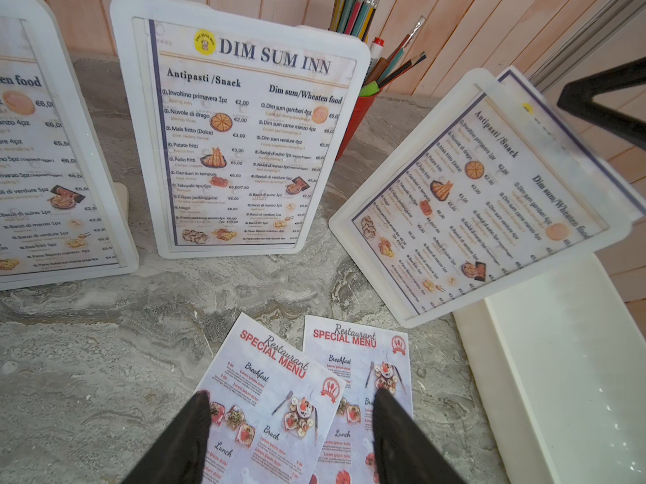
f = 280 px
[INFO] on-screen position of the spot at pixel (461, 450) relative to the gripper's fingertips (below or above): Below.
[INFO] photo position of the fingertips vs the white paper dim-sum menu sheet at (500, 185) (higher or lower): Lower.
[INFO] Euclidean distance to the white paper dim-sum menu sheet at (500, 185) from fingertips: 24.4 centimeters.
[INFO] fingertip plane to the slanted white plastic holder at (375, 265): 23.6 centimeters.
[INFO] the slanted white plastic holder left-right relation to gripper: Right.
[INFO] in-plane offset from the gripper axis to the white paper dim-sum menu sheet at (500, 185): 17.7 centimeters right / 2.5 centimeters up.
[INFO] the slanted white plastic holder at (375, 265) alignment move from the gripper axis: 10.6 centimeters right / 9.0 centimeters down.
